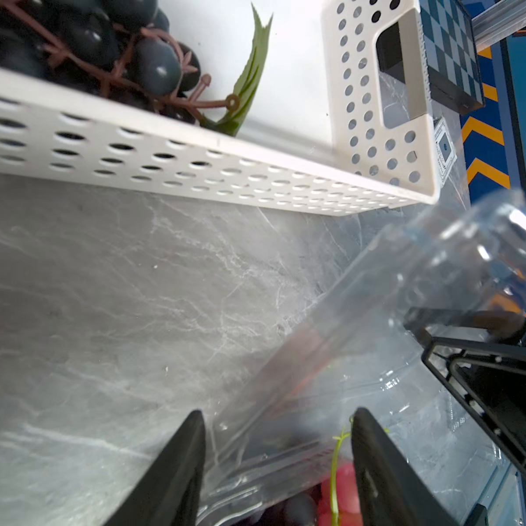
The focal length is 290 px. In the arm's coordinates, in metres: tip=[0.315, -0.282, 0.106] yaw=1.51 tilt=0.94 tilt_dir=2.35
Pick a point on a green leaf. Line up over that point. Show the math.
Green leaf: pixel (245, 86)
Spot straight below the gripper: (171, 381)
Error right in the image ≈ 0.005 m
Error up in the image ≈ 0.137 m
Image right, in the arm's axes = (cos(yaw), sin(yaw)) = (cos(1.51), sin(1.51)) = (0.061, 0.998)
Image up, in the arm's axes = (-sin(yaw), cos(yaw)) = (-0.998, 0.061)
Move = error right × image right + error up × image up = 0.005 × (0.061, 0.998) + 0.137 × (-0.998, 0.061) = (-0.136, 0.013) m
Target = tip + move = (0.315, -0.282) + (-0.136, 0.013) = (0.179, -0.269) m
Length of the move = √((-0.136)² + 0.013²) = 0.137 m
Already lined up (within 0.02 m)? 0.137 ≥ 0.02, so no
